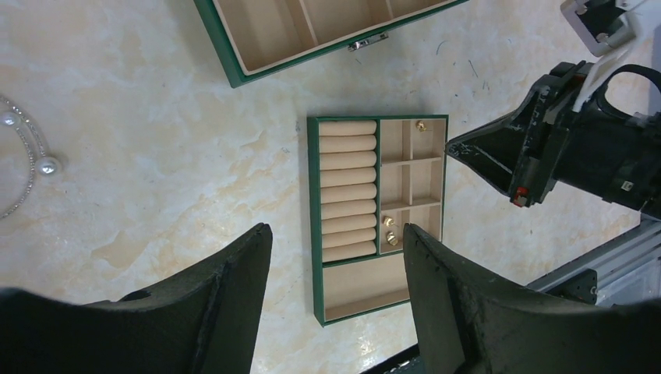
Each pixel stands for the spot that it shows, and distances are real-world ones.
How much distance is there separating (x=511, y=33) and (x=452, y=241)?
0.882 ft

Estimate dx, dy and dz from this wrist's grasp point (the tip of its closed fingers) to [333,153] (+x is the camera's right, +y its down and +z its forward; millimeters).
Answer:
(-3, -52, 177)

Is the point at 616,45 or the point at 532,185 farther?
the point at 532,185

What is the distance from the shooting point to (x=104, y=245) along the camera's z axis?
27.9cm

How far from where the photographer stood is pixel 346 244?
351 millimetres

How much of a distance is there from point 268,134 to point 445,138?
0.19 metres

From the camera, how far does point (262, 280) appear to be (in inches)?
5.17

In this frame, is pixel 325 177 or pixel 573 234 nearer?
pixel 325 177

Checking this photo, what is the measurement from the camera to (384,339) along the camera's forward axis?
422mm

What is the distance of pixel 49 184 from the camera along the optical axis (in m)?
0.26

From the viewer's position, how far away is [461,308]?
0.08 metres

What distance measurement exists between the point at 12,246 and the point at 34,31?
0.526ft

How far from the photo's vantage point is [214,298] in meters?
0.08

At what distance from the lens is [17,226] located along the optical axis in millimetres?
253

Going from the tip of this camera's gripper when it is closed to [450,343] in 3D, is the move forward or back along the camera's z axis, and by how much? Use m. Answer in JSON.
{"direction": "back", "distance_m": 0.061}

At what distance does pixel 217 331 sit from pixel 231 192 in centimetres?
24.2

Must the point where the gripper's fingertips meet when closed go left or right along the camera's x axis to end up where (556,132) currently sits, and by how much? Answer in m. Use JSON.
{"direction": "right", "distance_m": 0.147}

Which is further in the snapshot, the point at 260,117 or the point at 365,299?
the point at 365,299

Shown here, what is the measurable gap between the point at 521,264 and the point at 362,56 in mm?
388

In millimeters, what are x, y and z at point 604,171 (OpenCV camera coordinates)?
(180, -11, 223)

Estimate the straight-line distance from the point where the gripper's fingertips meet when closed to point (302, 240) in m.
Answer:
0.21

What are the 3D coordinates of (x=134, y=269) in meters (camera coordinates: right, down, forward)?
(-0.176, 0.072, 0.292)

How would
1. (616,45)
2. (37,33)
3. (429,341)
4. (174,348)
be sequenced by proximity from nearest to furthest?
(174,348)
(429,341)
(616,45)
(37,33)

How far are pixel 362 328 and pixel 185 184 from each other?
0.859ft

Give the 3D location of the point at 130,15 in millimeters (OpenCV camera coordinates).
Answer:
(-159, -132, 257)

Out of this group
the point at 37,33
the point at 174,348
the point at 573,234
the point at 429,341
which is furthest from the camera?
the point at 573,234

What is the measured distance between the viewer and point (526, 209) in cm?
48.2
